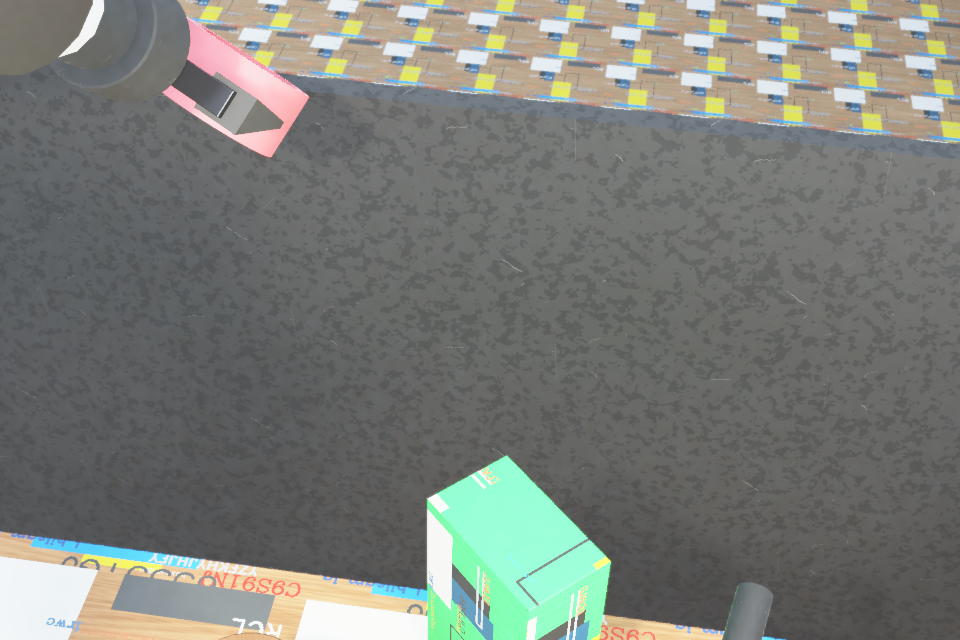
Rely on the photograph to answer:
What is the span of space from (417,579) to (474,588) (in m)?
0.624

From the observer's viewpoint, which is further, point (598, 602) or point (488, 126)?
point (488, 126)

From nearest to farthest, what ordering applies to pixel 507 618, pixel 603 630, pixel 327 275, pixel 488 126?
1. pixel 507 618
2. pixel 603 630
3. pixel 488 126
4. pixel 327 275

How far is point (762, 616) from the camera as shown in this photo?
801mm

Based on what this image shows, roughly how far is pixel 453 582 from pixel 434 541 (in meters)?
0.028

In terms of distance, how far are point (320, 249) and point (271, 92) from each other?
28.0 cm

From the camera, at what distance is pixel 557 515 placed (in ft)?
2.690

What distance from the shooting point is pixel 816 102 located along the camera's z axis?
2.664 meters

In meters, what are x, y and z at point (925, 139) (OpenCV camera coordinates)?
(0.843, -0.341, 2.581)

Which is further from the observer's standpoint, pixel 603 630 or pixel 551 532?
pixel 603 630

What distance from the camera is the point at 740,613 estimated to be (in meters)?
0.801

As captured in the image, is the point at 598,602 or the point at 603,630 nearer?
the point at 598,602

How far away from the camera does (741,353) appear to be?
115.2 cm

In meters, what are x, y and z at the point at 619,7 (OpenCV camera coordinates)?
(0.298, -0.667, 2.912)

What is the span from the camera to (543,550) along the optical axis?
0.800 metres

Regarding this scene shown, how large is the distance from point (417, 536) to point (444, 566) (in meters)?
0.541

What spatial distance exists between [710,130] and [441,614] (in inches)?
15.95

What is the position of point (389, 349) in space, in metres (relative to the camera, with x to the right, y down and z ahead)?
(-0.080, 0.026, 1.210)

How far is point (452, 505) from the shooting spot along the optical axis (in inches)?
32.42

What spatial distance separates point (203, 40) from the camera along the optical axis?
0.867 metres

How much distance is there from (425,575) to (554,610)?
0.654 meters

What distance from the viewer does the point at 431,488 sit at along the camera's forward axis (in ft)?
4.365

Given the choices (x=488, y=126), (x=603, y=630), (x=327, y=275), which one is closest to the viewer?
(x=603, y=630)
